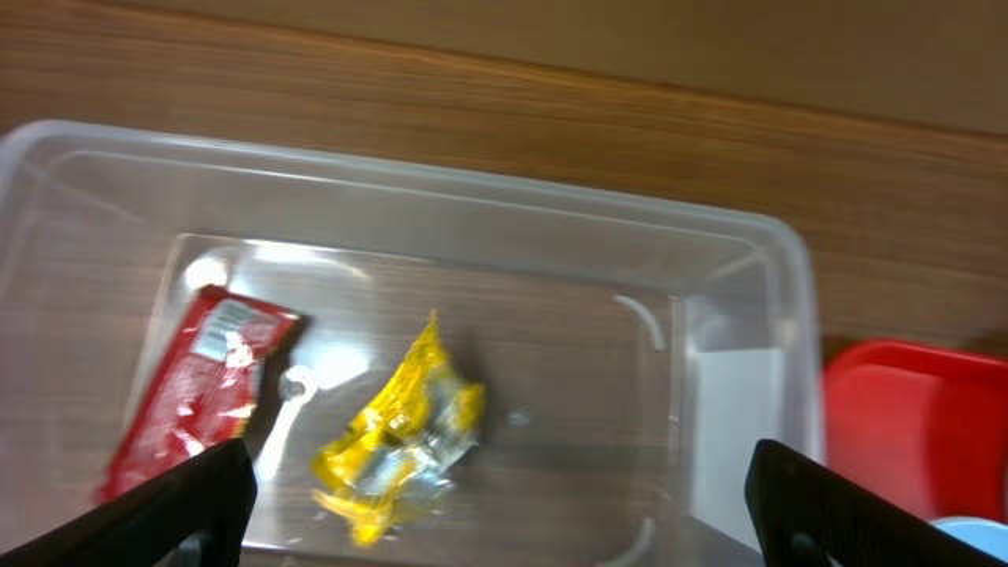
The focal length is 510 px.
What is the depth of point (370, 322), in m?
0.28
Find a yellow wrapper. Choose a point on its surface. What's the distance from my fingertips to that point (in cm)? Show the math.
Where the fingertips would meet: at (499, 466), depth ≈ 9.5 cm
Yellow wrapper: at (380, 466), depth ≈ 23.8 cm
Ahead = object depth - fingertip depth = 23.8 - 9.5 = 14.3 cm
Right of the fingertips ≈ -5.7 cm
Down from the fingertips ≈ 5.1 cm
Distance = sqrt(ahead^2 + right^2 + down^2) = sqrt(14.3^2 + (-5.7)^2 + 5.1^2) = 16.2 cm
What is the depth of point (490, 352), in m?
0.28
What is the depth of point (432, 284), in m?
0.29
